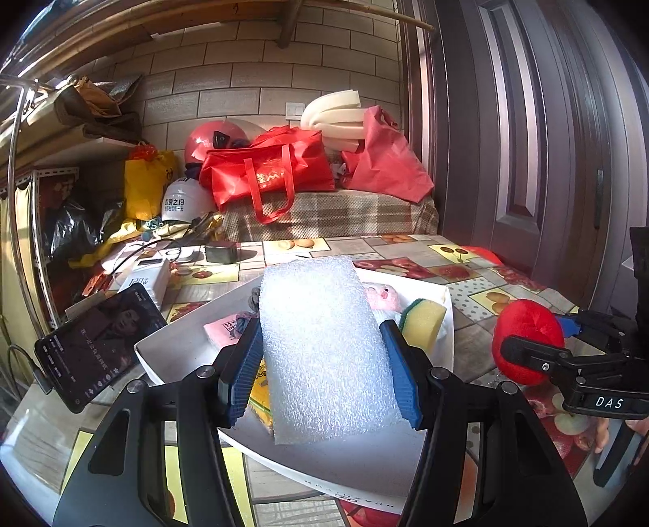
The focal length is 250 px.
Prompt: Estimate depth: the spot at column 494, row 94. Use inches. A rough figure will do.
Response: 24 in

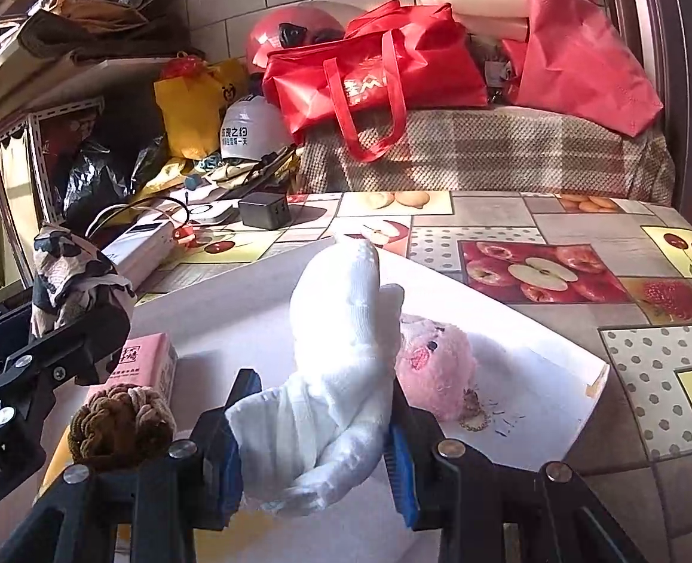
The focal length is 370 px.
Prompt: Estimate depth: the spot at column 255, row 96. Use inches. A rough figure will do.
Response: 30 in

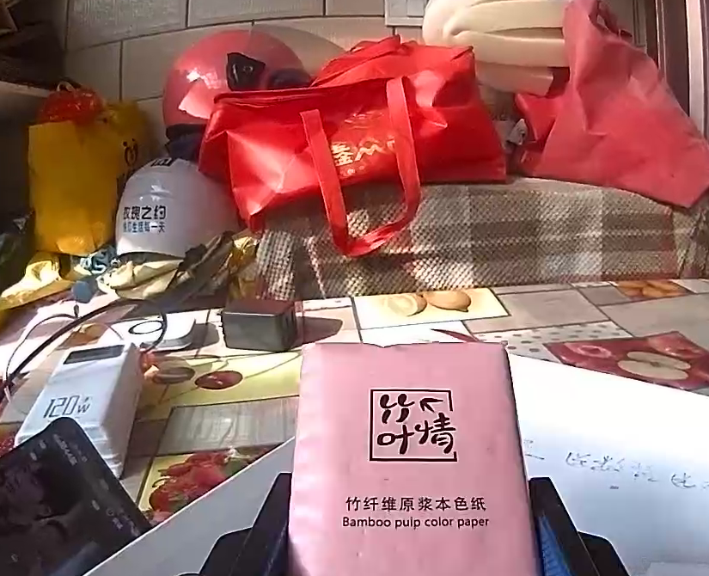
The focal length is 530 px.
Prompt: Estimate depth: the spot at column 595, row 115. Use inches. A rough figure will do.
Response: 27 in

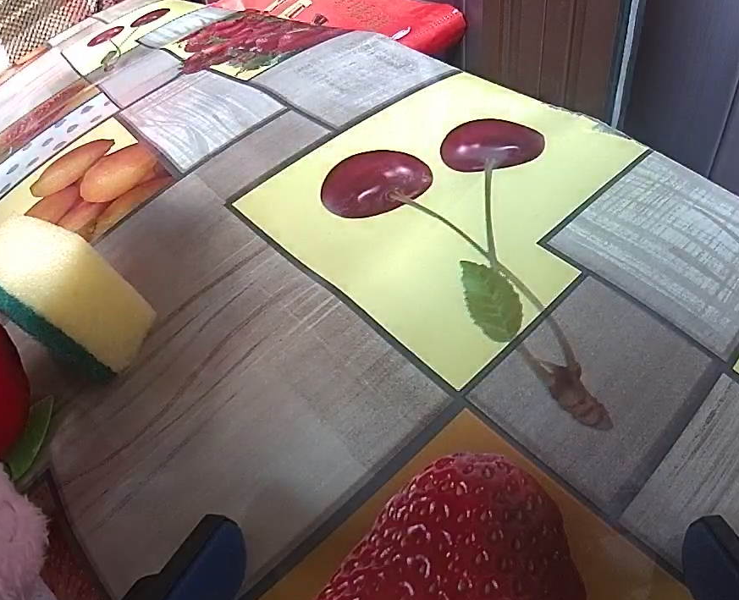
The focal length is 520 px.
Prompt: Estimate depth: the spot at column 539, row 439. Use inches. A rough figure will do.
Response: 4 in

